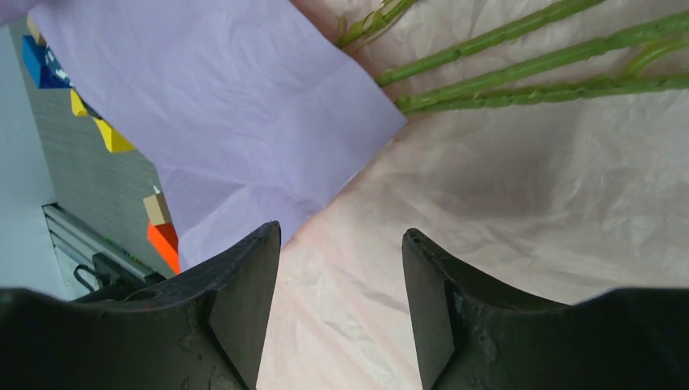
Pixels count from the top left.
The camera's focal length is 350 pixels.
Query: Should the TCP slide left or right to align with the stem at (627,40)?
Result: right
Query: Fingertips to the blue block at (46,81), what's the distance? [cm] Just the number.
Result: 37.3
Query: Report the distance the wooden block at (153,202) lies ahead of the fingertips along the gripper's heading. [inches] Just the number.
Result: 3.6
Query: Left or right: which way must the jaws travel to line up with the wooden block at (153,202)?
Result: left
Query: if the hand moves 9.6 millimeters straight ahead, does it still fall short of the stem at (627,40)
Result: yes
